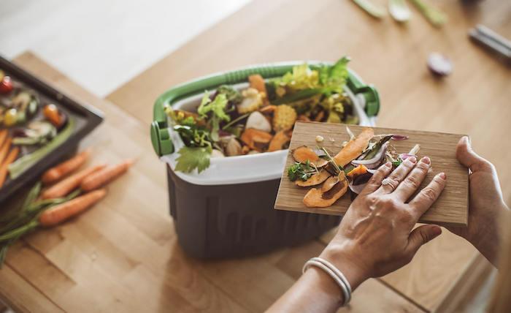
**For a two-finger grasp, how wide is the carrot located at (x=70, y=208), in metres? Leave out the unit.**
0.024

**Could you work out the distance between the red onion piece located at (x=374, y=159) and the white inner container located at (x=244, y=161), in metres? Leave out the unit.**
0.176

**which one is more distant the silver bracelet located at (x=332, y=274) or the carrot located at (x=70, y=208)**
carrot

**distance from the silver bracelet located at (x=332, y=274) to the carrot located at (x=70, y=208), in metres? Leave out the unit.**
0.523

